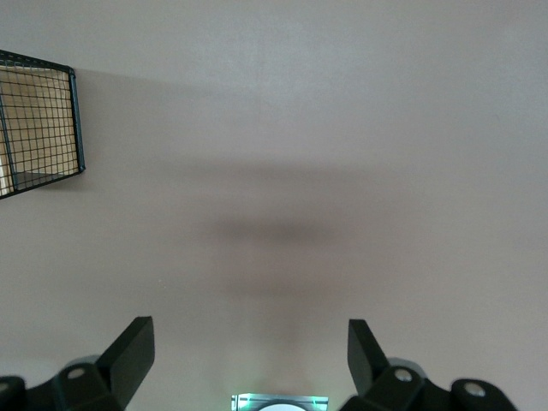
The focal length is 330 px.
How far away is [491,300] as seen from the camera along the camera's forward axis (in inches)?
23.91

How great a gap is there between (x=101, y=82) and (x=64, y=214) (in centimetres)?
22.7

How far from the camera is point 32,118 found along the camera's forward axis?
0.41m

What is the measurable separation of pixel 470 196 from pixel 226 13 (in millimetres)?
479

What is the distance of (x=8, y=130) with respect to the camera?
373 mm

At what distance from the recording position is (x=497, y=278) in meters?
0.59

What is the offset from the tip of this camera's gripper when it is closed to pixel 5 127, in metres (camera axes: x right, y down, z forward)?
(-0.295, -0.150, 0.207)

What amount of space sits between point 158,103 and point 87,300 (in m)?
0.38

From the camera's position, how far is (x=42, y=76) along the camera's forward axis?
0.42 metres

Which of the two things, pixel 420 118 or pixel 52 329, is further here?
pixel 52 329

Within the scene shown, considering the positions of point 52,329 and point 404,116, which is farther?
point 52,329

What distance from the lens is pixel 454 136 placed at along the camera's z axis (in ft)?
1.71

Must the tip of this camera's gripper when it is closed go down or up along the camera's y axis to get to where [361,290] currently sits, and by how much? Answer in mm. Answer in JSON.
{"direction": "down", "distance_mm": 92}

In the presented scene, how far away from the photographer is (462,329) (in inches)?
24.59

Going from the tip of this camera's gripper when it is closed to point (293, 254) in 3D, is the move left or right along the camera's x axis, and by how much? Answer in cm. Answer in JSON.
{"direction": "right", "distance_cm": 4.1}

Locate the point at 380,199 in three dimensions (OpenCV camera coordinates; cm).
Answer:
(17.3, -1.1, 54.9)

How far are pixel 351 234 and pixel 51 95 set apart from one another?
0.49 m

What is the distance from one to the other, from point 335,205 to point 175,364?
1.428ft

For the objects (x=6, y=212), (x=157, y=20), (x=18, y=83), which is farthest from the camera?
(x=6, y=212)

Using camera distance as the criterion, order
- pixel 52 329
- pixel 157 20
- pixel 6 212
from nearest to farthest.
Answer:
pixel 157 20 → pixel 6 212 → pixel 52 329

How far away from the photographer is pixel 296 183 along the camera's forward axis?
0.54m

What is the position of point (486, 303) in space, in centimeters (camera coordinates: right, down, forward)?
(39.1, 18.0, 60.9)

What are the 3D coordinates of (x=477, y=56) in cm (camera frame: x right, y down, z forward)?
(29.9, -22.3, 48.7)

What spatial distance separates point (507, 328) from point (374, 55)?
0.56 m

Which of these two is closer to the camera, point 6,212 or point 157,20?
point 157,20

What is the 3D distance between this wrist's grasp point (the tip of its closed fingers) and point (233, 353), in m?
0.52

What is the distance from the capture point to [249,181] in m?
0.54
